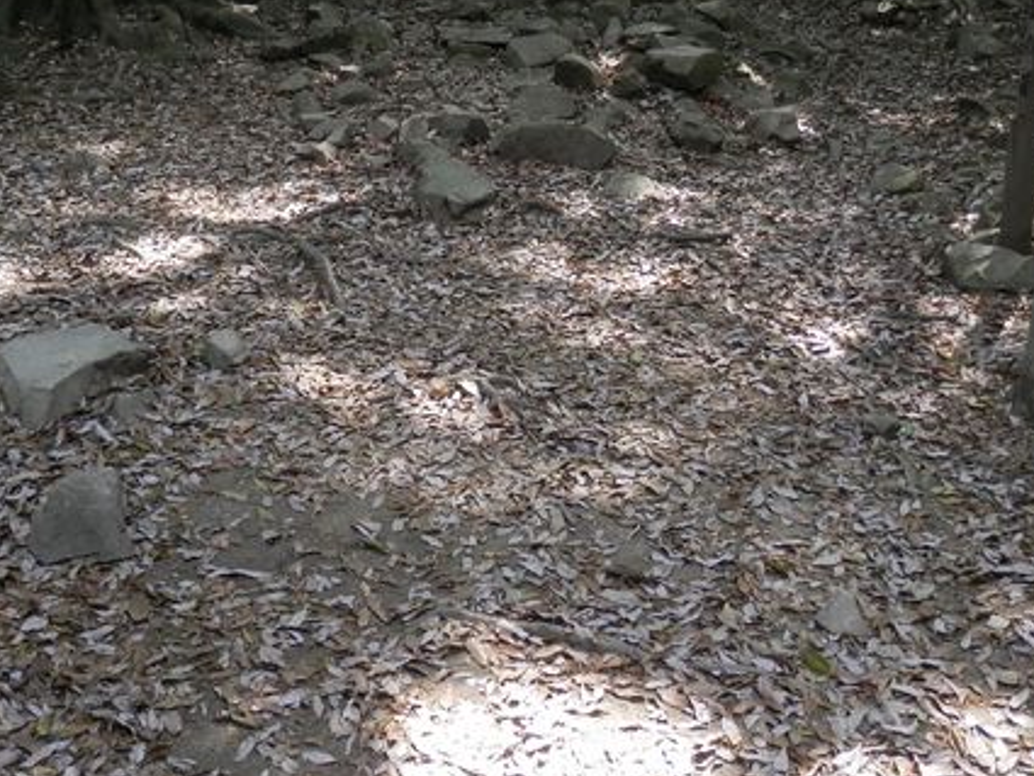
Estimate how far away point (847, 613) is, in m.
2.70
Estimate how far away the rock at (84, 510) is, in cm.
312.0
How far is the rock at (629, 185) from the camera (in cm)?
535.0
